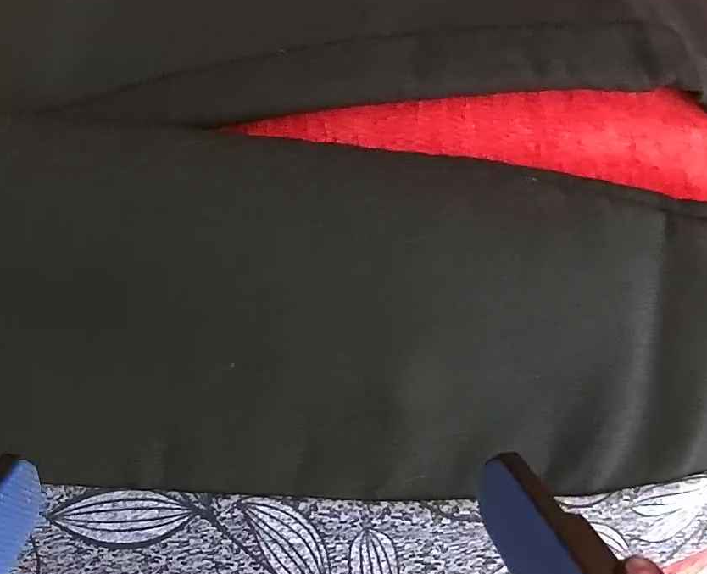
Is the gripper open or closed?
The gripper is open.

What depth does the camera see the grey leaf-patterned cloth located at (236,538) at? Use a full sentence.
The camera is separated from the grey leaf-patterned cloth located at (236,538) by 6.6 inches.

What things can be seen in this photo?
Black cloth, red cloth, grey leaf-patterned cloth, blue-padded gripper fingers

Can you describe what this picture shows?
A close view of black fabric with bright red cloth showing through a gap in it, above a grey leaf-patterned surface, with two gripper fingers at the bottom edge.

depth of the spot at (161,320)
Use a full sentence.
The camera is separated from the spot at (161,320) by 6.1 inches.

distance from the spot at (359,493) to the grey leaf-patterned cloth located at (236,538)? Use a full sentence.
The vector from the spot at (359,493) to the grey leaf-patterned cloth located at (236,538) has a length of 1.8 inches.

